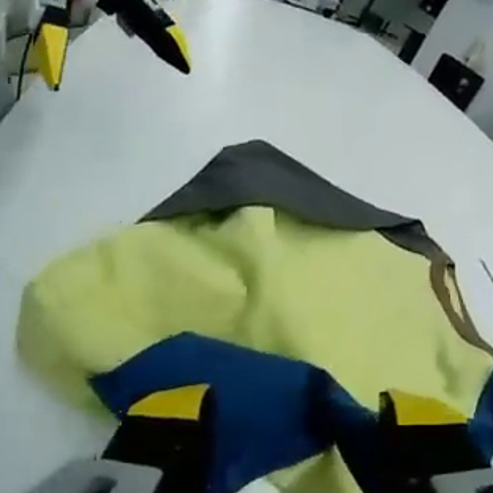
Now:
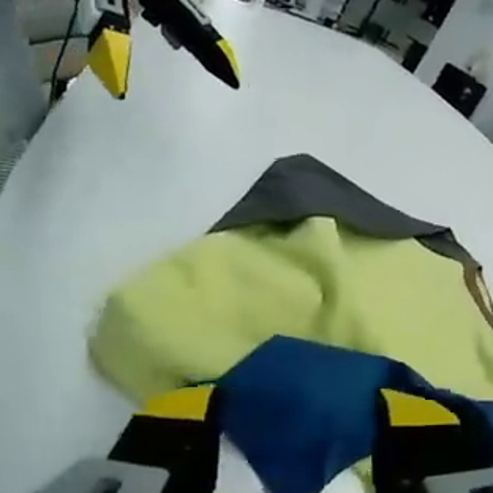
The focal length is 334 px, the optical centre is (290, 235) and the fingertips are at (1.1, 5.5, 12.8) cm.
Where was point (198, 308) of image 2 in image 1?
[110, 302]
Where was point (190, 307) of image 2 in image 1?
[102, 300]
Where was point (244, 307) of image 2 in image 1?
[158, 301]
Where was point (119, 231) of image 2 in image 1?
[58, 222]
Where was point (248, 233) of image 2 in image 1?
[181, 223]
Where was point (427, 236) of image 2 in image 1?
[390, 228]
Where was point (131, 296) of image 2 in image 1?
[44, 285]
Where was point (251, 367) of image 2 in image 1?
[151, 364]
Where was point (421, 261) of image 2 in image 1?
[381, 256]
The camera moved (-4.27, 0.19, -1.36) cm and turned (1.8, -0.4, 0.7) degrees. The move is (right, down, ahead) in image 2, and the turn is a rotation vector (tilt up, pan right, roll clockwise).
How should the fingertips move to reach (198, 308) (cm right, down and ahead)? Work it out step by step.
In image 1: (110, 302)
Lens distortion: too large to triangulate
Estimated depth ≈ 15.6 cm
Right of the camera ≈ -4.5 cm
Down from the camera ≈ 3.6 cm
From the fingertips = (right, down, depth) − fingertips = (-4.5, 3.6, 15.6) − (1.1, 5.5, 12.8) = (-5.6, -1.9, 2.8) cm
If I closed now, would that point be between the fingertips? no
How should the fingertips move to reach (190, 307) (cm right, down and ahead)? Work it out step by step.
In image 1: (102, 300)
Lens distortion: too large to triangulate
Estimated depth ≈ 15.4 cm
Right of the camera ≈ -4.9 cm
Down from the camera ≈ 3.5 cm
From the fingertips = (right, down, depth) − fingertips = (-4.9, 3.5, 15.4) − (1.1, 5.5, 12.8) = (-6.0, -2.0, 2.6) cm
If I closed now, would that point be between the fingertips? no
